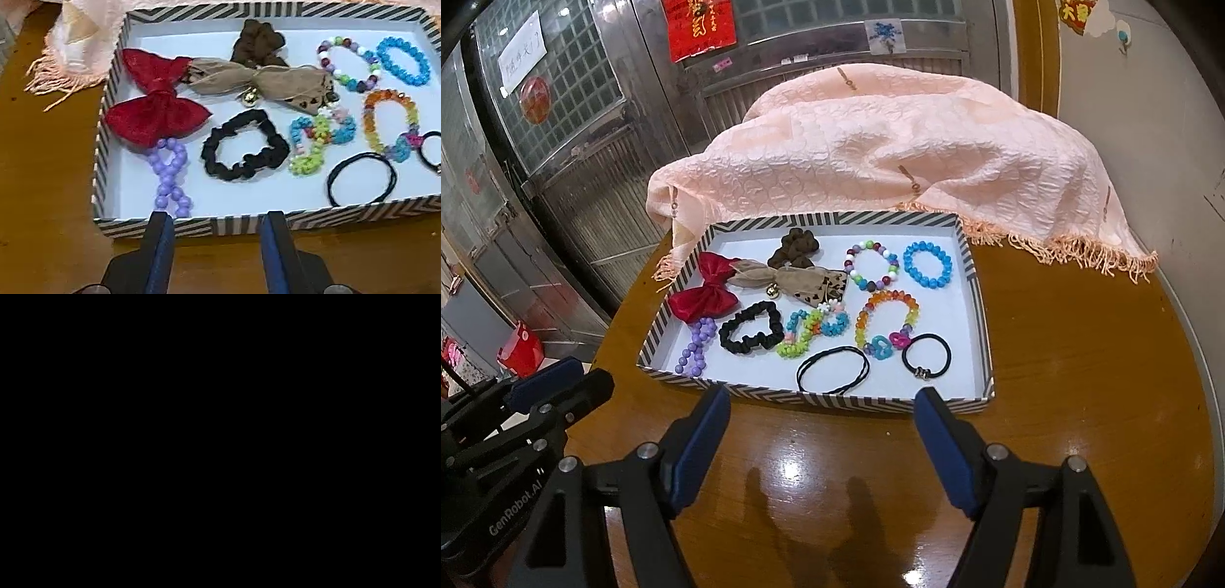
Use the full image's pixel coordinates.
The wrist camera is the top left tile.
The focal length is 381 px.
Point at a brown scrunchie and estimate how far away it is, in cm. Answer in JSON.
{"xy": [259, 41], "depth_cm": 35.4}
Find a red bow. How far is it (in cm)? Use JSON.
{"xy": [157, 106], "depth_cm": 30.9}
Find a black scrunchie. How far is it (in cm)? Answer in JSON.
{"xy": [246, 146], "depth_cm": 30.8}
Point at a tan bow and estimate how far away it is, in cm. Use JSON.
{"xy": [262, 81], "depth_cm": 32.3}
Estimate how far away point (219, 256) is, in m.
0.255
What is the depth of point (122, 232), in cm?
24.9
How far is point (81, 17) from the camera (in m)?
0.353
